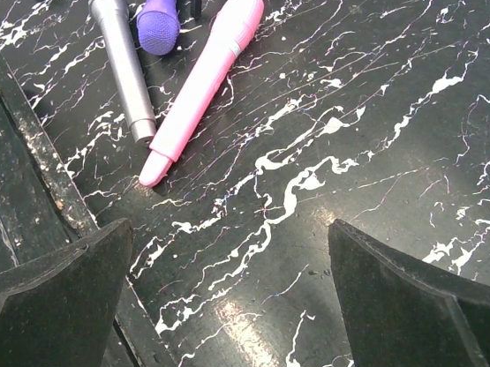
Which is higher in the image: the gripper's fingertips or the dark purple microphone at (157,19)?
The dark purple microphone at (157,19).
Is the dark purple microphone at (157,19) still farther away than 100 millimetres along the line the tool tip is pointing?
Yep.
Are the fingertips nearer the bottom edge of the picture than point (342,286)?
Nope.
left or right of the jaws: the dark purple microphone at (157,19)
left
